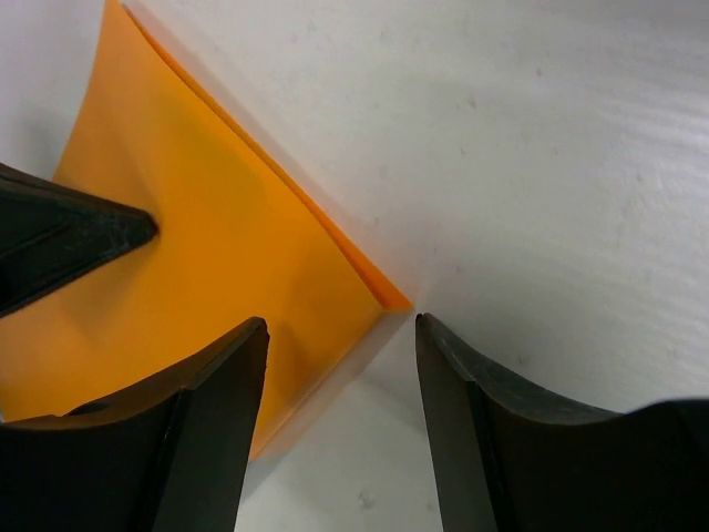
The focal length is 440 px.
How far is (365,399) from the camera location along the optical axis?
0.164 m

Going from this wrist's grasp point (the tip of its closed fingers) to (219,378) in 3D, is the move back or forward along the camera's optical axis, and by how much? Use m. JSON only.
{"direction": "back", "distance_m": 0.050}

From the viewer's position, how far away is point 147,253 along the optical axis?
0.226 meters

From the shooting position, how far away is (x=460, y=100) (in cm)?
14.0

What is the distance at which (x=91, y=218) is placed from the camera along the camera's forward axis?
0.203 meters

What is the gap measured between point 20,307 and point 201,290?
8.0 centimetres

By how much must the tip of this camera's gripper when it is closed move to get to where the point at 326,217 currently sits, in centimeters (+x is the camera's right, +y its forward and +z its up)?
(-0.6, 2.0, 3.9)

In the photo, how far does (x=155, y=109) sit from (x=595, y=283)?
0.211 m

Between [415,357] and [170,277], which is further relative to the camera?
[170,277]

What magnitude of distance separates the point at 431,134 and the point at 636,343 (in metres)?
0.087

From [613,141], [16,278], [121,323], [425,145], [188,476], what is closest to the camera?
[188,476]

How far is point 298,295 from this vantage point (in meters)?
0.174

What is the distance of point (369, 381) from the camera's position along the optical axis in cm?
16.2

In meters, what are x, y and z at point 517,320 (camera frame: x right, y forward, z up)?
(0.049, 0.134, -0.016)

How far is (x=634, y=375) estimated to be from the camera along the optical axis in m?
0.119

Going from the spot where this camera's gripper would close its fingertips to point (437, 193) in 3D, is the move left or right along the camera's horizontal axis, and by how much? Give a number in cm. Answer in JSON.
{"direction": "right", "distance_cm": 3.2}

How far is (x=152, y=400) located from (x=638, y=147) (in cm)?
13.1

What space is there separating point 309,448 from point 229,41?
0.177m

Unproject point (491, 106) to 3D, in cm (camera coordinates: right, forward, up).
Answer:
(4.2, 13.5, 5.0)

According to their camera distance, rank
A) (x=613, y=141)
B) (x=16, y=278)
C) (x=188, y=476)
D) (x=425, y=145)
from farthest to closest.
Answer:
(x=16, y=278) > (x=425, y=145) > (x=613, y=141) > (x=188, y=476)

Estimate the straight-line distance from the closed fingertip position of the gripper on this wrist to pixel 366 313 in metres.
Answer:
0.012

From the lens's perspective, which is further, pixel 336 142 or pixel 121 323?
pixel 121 323

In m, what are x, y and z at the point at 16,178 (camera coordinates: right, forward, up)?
(-0.152, 0.193, 0.040)

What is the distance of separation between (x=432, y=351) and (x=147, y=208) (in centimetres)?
17.4

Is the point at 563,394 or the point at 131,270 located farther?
the point at 131,270

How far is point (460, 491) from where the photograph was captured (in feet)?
0.289

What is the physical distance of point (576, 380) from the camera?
0.413ft
